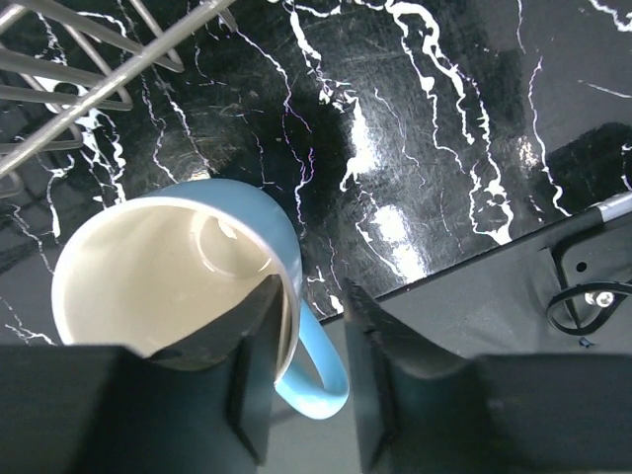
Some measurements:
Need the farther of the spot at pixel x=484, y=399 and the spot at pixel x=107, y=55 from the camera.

The spot at pixel x=107, y=55

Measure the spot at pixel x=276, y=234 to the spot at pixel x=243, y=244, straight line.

9.0 cm

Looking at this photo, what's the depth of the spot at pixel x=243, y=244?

21.9 cm

